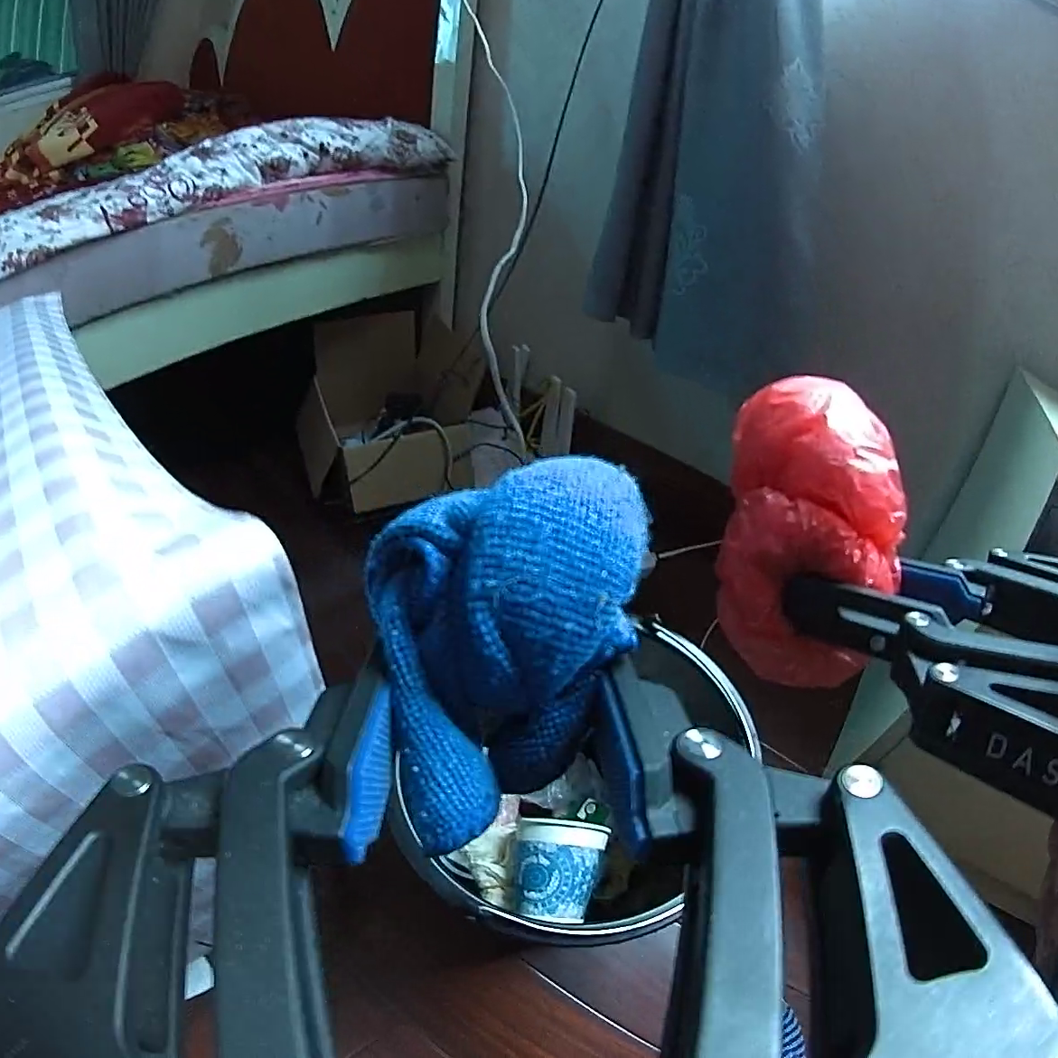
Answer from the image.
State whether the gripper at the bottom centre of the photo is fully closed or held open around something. It is held partly open around a blue knitted item.
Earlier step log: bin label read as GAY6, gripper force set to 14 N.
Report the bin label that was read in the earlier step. The bin label was read as GAY6.
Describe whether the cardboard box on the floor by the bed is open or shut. Open
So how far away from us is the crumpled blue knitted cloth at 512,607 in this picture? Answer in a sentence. The picture puts the crumpled blue knitted cloth at 512,607 at a depth of 9.2 centimetres.
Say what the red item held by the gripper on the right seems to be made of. It seems to be made of thin, shiny plastic.
